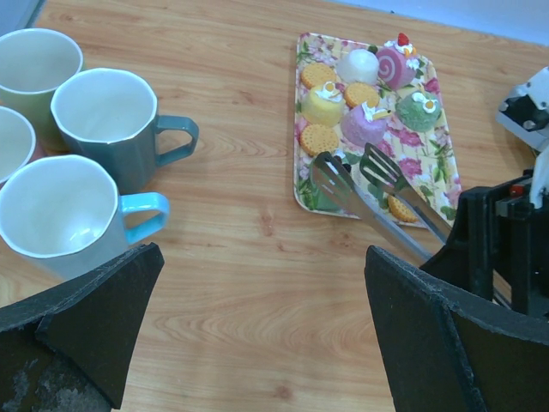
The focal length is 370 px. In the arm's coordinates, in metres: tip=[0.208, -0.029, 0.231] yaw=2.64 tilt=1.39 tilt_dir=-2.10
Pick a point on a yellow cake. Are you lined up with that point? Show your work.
Yellow cake: pixel (323, 102)
Going straight down, the gripper lands at: (221, 342)
Offset right in the picture ≈ 0.107 m
Offset up in the picture ≈ 0.282 m
Picture right, in the arm's axes = (cos(yaw), sin(yaw)) = (cos(2.64), sin(2.64)) = (-0.877, 0.481)
Picture up, in the arm's axes = (-sin(yaw), cos(yaw)) = (-0.481, -0.877)
Move = offset right × picture right + offset up × picture up = 0.107 × (-0.877, 0.481) + 0.282 × (-0.481, -0.877) = (-0.229, -0.196) m
New position = tip + move = (0.208, -0.029) + (-0.229, -0.196) = (-0.021, -0.225) m
Distance to move = √((-0.229)² + (-0.196)²) = 0.301 m
Lined up (within 0.02 m)? 0.301 ≥ 0.02, so no
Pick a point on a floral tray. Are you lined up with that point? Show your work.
Floral tray: pixel (419, 150)
Going straight down, the gripper lands at: (221, 342)
Offset right in the picture ≈ 0.247 m
Offset up in the picture ≈ 0.250 m
Picture right, in the arm's axes = (cos(yaw), sin(yaw)) = (cos(2.64), sin(2.64)) = (-0.877, 0.481)
Picture up, in the arm's axes = (-sin(yaw), cos(yaw)) = (-0.481, -0.877)
Move = offset right × picture right + offset up × picture up = 0.247 × (-0.877, 0.481) + 0.250 × (-0.481, -0.877) = (-0.337, -0.100) m
New position = tip + move = (0.208, -0.029) + (-0.337, -0.100) = (-0.129, -0.129) m
Distance to move = √((-0.337)² + (-0.100)²) = 0.352 m
Lined up (within 0.02 m)? 0.352 ≥ 0.02, so no
